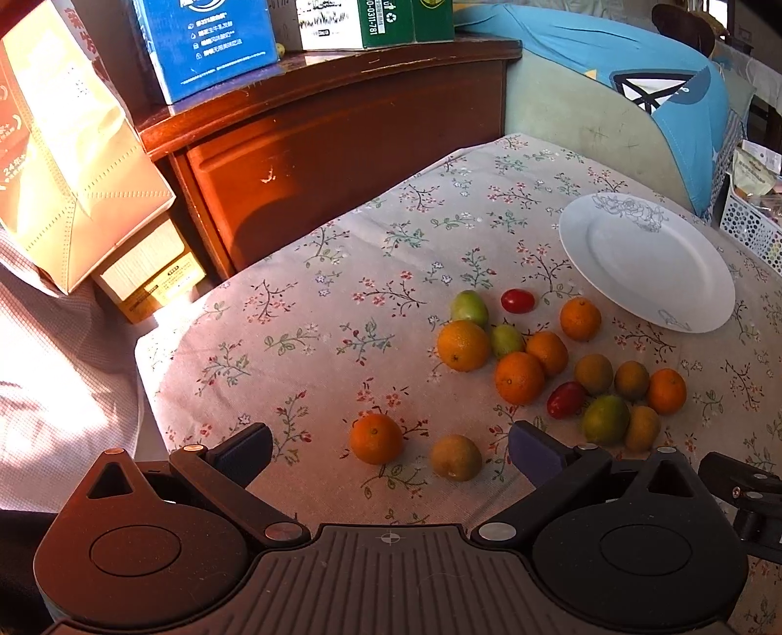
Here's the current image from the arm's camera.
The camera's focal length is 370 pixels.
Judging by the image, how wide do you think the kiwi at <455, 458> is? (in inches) It measures about 1.1 in.
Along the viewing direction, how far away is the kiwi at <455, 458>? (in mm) Close to 185 mm.
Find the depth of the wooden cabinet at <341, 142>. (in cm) Looks like 33.5 cm.
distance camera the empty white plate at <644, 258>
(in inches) Somewhere near 11.5 in.
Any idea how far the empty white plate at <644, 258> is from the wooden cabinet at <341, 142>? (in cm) Just about 32.9 cm.
